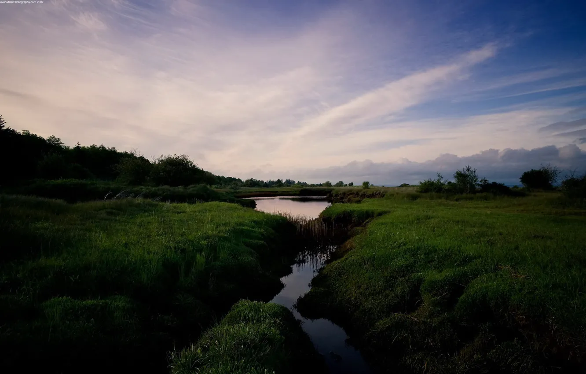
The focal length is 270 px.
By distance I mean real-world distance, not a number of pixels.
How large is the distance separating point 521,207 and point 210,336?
89.9 feet

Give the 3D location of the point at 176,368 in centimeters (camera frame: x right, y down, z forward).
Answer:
(-220, 343, 506)

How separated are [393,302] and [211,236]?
331 inches

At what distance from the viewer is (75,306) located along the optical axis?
19.4ft

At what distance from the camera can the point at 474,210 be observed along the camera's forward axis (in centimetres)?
2123

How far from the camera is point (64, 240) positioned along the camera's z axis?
918cm

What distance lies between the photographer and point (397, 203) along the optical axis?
33.0 metres

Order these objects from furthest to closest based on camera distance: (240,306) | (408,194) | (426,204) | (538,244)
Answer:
(408,194) > (426,204) > (538,244) > (240,306)

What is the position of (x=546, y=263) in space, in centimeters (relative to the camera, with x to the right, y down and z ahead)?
(755, 229, 797)

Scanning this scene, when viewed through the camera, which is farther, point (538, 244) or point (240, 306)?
point (538, 244)

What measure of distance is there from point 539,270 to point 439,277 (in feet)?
8.23

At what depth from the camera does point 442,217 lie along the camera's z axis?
17.1 meters

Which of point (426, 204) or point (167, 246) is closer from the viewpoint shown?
point (167, 246)

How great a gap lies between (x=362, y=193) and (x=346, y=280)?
43.7 meters

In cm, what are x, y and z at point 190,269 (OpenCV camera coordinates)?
(-364, 292, 948)

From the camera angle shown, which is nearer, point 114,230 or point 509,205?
point 114,230

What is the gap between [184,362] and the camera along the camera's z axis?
5.10 metres

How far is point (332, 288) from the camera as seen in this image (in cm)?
1105

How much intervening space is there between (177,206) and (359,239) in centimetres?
1533

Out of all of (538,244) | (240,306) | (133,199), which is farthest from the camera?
(133,199)

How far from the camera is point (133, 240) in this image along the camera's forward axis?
1053cm

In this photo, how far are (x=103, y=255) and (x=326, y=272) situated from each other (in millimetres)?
8877

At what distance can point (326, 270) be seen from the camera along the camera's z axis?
12922 mm
